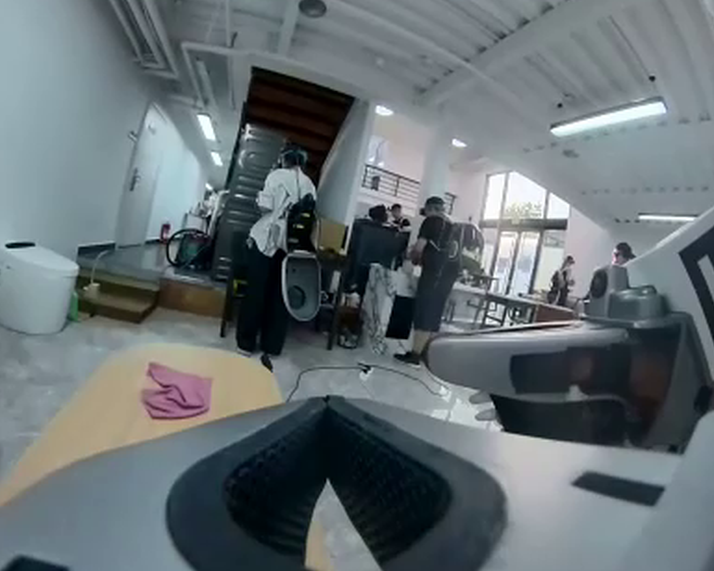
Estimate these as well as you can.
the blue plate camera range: Not found.
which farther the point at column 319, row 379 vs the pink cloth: The point at column 319, row 379.
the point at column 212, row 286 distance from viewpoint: 2.34 m.
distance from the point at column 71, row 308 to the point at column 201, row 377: 1.61 m.
